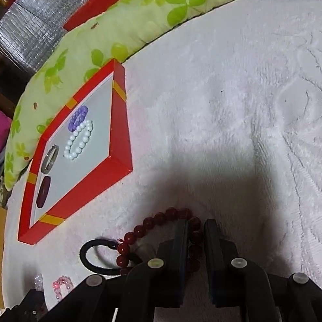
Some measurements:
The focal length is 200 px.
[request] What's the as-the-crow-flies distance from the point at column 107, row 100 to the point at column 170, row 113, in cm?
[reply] About 15.0 centimetres.
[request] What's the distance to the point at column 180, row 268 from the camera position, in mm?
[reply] About 71 millimetres.
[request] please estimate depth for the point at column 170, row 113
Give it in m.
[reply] About 0.206 metres.
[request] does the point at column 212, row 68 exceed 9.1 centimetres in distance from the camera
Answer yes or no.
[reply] Yes.
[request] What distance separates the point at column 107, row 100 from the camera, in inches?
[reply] About 12.1 inches.
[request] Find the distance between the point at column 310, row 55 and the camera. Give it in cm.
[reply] About 13.7 centimetres.
